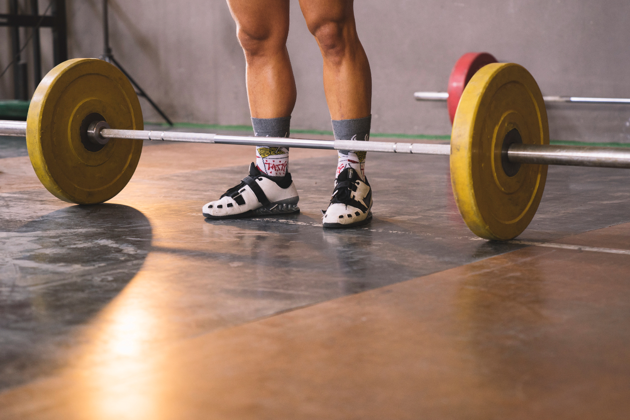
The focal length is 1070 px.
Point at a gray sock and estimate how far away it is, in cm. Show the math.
Location: (351, 134)
Opposite edges: (353, 118), (361, 177)
Apparent span = √((361 - 353)² + (177 - 118)²) = 60 px
Actual span ≈ 17.3 cm
Depth = focal length · actual span / apparent span = 1070 · 17.3 / 60 = 308.5 cm
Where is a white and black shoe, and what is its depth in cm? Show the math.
Location: (255, 198)
Opposite edges: (201, 209), (296, 189)
Apparent span = √((296 - 201)² + (209 - 189)²) = 97 px
Actual span ≈ 28.5 cm
Depth = focal length · actual span / apparent span = 1070 · 28.5 / 97 = 314.4 cm
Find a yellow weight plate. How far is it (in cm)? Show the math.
Location: (483, 147)
Opposite edges: (493, 239), (502, 63)
Apparent span = √((502 - 493)² + (239 - 63)²) = 176 px
Actual span ≈ 44.0 cm
Depth = focal length · actual span / apparent span = 1070 · 44.0 / 176 = 267.5 cm
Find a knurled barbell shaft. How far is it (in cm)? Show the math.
Location: (277, 141)
Opposite edges: (101, 133), (448, 151)
Apparent span = √((448 - 101)² + (151 - 133)²) = 347 px
Actual span ≈ 94.7 cm
Depth = focal length · actual span / apparent span = 1070 · 94.7 / 347 = 292.0 cm
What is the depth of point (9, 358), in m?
2.007
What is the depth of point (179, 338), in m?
2.090
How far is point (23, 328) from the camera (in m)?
2.128
